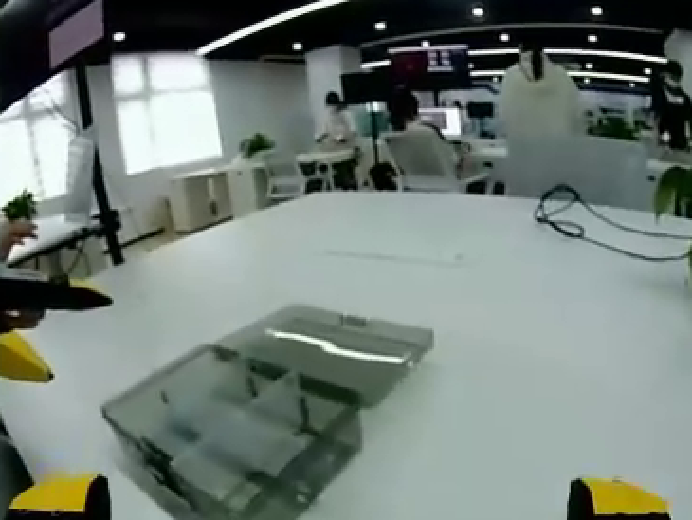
Give me the range from the camera to the point at (268, 226). Round it. 0.99 m
Tell me the distance from the camera to the box @ (236, 420). Round it. 0.22 m
Could you tell me how far apart the box @ (236, 420) and the point at (196, 111) really are? Round it. 5.68 m
How far off is the point at (429, 268) from whoever took this picture? Round it. 0.59 m
I'm wondering how far the point at (429, 268) is from the point at (372, 40). Round it. 5.88 m
Which of the point at (196, 111) and the point at (319, 257) is at the greater distance from the camera? the point at (196, 111)
